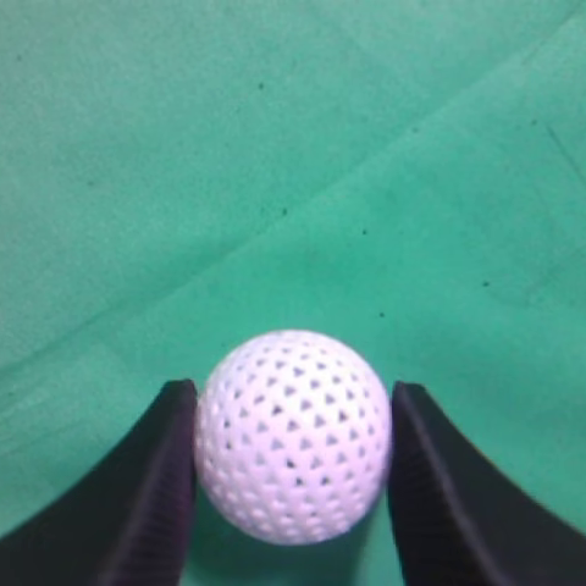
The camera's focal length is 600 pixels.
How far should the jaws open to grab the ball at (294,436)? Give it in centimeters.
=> 3.4 centimeters
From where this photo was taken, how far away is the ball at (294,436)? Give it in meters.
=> 0.099 meters
